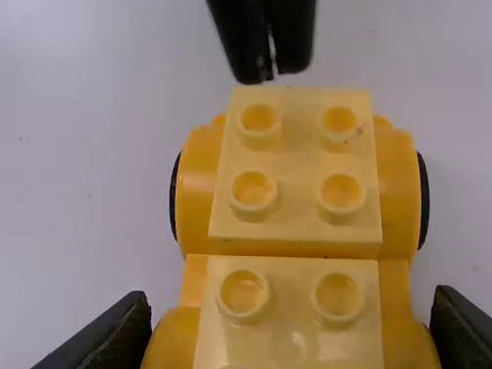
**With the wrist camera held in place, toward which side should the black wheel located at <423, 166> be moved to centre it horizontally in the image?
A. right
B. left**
B.

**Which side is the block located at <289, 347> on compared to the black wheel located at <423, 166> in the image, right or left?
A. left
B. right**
A.

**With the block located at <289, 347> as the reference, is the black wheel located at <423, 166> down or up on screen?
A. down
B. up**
B.

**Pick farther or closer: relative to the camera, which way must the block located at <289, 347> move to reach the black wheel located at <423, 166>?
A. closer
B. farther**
B.

